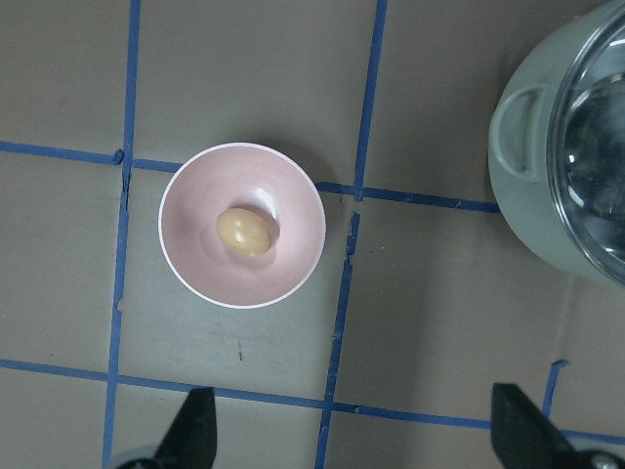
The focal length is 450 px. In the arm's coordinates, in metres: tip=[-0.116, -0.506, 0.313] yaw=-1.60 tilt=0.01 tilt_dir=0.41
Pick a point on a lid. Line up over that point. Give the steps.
Lid: pixel (587, 137)
Going straight down, the gripper lands at: (330, 259)
Error right in the picture ≈ 0.235 m
Error up in the picture ≈ 0.116 m
Picture right, in the arm's axes = (cos(yaw), sin(yaw)) = (cos(-1.60), sin(-1.60)) = (-0.029, -1.000)
Picture up, in the arm's axes = (-sin(yaw), cos(yaw)) = (1.000, -0.029)
Move = error right × picture right + error up × picture up = 0.235 × (-0.029, -1.000) + 0.116 × (1.000, -0.029) = (0.109, -0.238) m
Target = tip + move = (-0.116, -0.506) + (0.109, -0.238) = (-0.007, -0.744) m
Distance to move = √(0.109² + (-0.238)²) = 0.262 m
Lined up to begin with (within 0.02 m)? 0.262 ≥ 0.02, so no
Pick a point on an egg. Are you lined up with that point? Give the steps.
Egg: pixel (241, 230)
Going straight down, the gripper lands at: (330, 259)
Error right in the picture ≈ -0.086 m
Error up in the picture ≈ 0.036 m
Picture right, in the arm's axes = (cos(yaw), sin(yaw)) = (cos(-1.60), sin(-1.60)) = (-0.029, -1.000)
Picture up, in the arm's axes = (-sin(yaw), cos(yaw)) = (1.000, -0.029)
Move = error right × picture right + error up × picture up = -0.086 × (-0.029, -1.000) + 0.036 × (1.000, -0.029) = (0.038, 0.085) m
Target = tip + move = (-0.116, -0.506) + (0.038, 0.085) = (-0.078, -0.421) m
Distance to move = √(0.038² + 0.085²) = 0.093 m
Lined up (within 0.02 m)? 0.093 ≥ 0.02, so no
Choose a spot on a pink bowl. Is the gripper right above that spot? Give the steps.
Pink bowl: pixel (250, 176)
Going straight down, the gripper lands at: (330, 259)
Error right in the picture ≈ -0.080 m
Error up in the picture ≈ 0.087 m
Picture right, in the arm's axes = (cos(yaw), sin(yaw)) = (cos(-1.60), sin(-1.60)) = (-0.029, -1.000)
Picture up, in the arm's axes = (-sin(yaw), cos(yaw)) = (1.000, -0.029)
Move = error right × picture right + error up × picture up = -0.080 × (-0.029, -1.000) + 0.087 × (1.000, -0.029) = (0.089, 0.077) m
Target = tip + move = (-0.116, -0.506) + (0.089, 0.077) = (-0.027, -0.429) m
Distance to move = √(0.089² + 0.077²) = 0.118 m
Lined up (within 0.02 m)? 0.118 ≥ 0.02, so no
